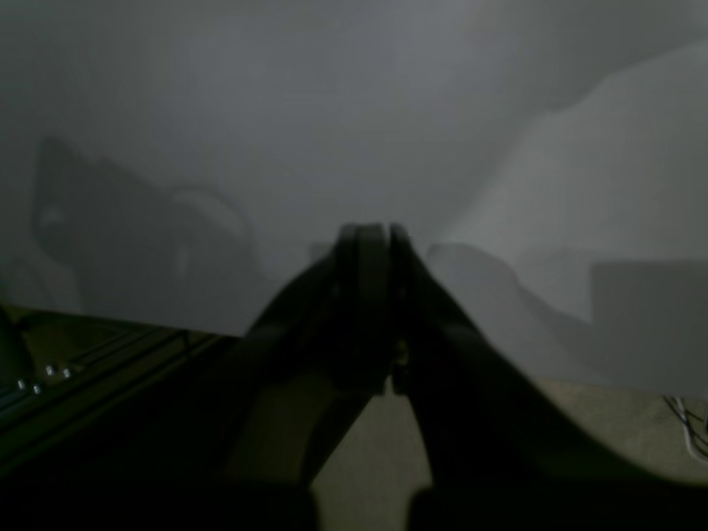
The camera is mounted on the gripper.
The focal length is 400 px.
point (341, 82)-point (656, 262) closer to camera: point (656, 262)
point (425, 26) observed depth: 15 centimetres
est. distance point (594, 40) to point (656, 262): 8 centimetres
